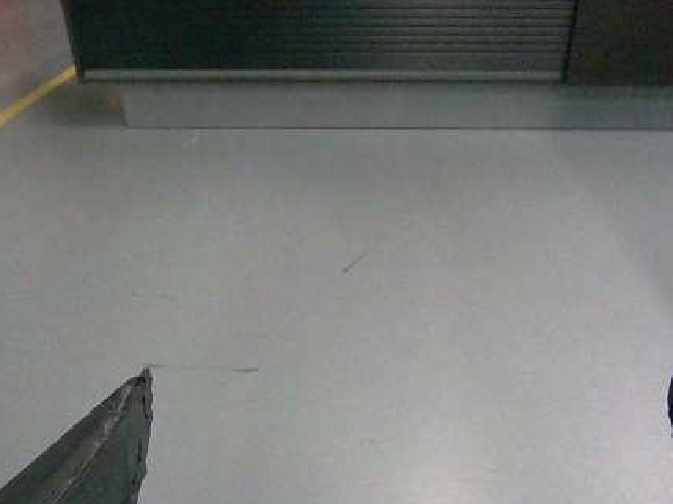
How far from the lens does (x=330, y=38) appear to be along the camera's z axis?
1665 mm

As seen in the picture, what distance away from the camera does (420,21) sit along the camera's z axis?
163.0 cm

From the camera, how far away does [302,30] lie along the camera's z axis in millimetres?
1659

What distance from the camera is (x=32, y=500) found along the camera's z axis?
73 millimetres

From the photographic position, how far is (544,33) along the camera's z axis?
162.8 centimetres

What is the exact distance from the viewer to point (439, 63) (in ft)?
5.523

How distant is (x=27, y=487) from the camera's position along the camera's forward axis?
7.6cm

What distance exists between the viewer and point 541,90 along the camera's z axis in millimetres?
1757
